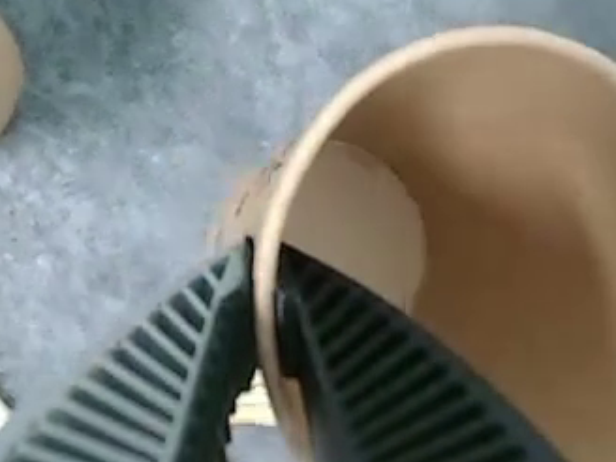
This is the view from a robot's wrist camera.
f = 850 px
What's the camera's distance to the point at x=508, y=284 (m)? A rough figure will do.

Roughly 0.20m.

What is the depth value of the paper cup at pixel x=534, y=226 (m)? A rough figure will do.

Roughly 0.19m.

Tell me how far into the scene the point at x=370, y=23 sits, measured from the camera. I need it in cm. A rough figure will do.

Roughly 25cm.

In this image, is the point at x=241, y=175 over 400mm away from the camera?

Nope.

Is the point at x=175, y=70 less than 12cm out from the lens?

Nope.

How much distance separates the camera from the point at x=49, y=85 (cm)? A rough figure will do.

Roughly 25cm.

